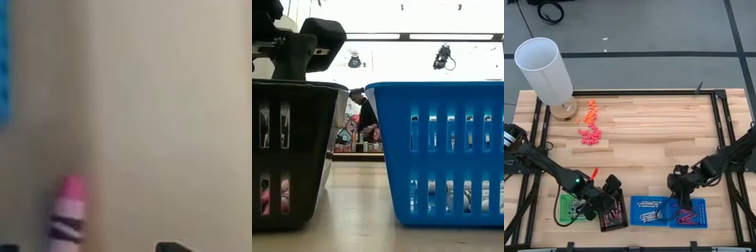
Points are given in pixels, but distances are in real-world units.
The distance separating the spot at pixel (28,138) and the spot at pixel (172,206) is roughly 0.04 m.
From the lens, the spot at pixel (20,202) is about 0.14 m away.
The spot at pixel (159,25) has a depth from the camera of 0.15 m.
